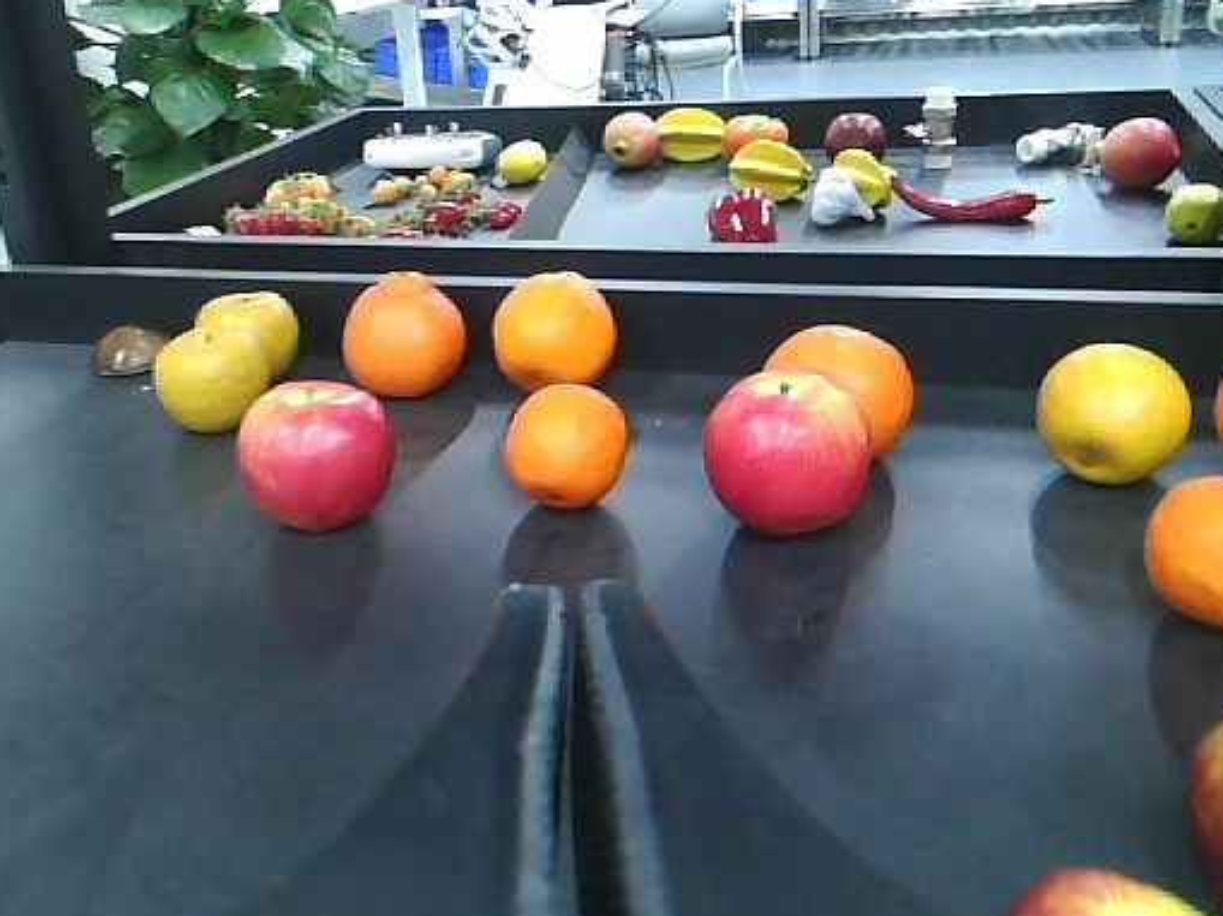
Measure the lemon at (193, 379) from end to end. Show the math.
Real size ≈ 7.9 cm
Endpoints: (154, 379), (267, 379)
Apparent size = 267 - 154 = 113 px
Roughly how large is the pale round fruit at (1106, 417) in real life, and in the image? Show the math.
Real size ≈ 8.3 cm
Endpoints: (1061, 463), (1165, 359)
Apparent size = √((1165 - 1061)² + (463 - 359)²) = 147 px
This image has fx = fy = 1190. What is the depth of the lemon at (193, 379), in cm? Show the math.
Distance = focal length · real size / apparent size = 1190 · 7.9 / 113 = 83.2 cm
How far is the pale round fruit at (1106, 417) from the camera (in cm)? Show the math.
Distance = focal length · real size / apparent size = 1190 · 8.3 / 147 = 67.2 cm
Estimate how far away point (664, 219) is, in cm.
136.9
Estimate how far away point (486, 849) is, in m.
0.072
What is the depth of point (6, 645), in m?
0.635
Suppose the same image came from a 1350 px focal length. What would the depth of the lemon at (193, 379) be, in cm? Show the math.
Distance = focal length · real size / apparent size = 1350 · 7.9 / 113 = 94.4 cm
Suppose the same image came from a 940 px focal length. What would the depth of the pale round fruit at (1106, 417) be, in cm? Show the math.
Distance = focal length · real size / apparent size = 940 · 8.3 / 147 = 53.1 cm
